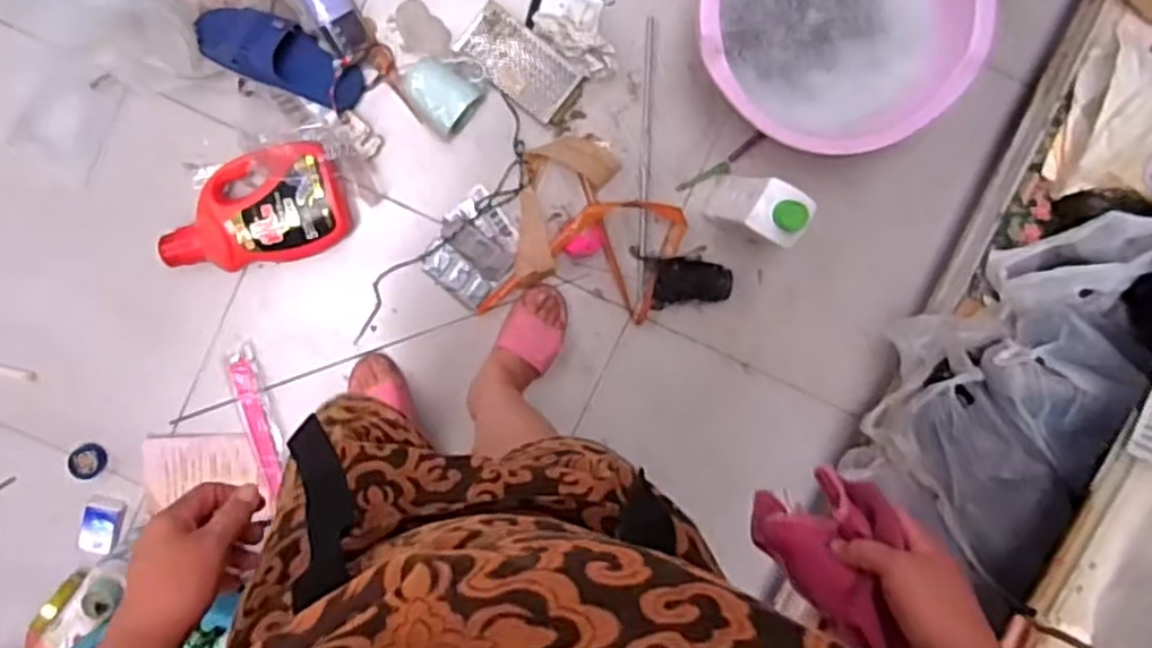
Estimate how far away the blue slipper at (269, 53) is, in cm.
116.4
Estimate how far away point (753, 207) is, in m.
1.087
